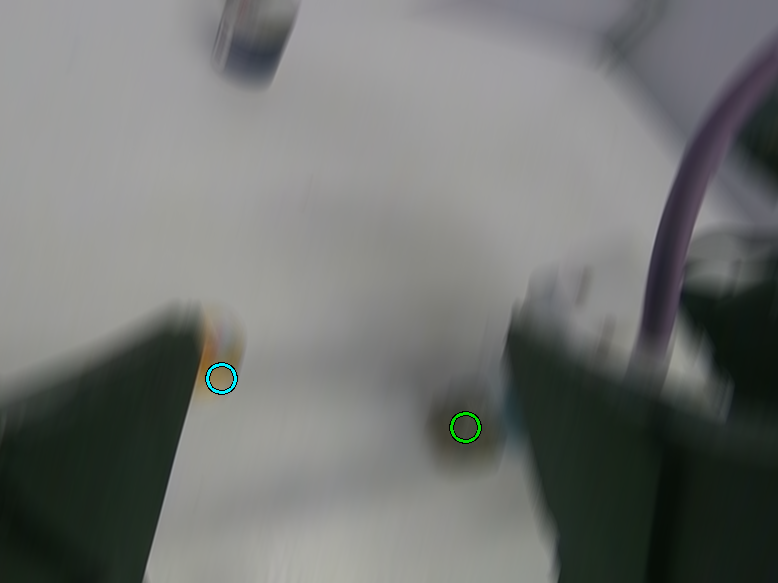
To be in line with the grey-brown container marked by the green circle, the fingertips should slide 6cm right.
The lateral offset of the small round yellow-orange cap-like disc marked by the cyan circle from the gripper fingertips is 6cm left.
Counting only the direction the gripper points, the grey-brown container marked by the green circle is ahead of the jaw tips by 3cm.
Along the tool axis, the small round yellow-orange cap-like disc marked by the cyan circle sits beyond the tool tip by 4cm.
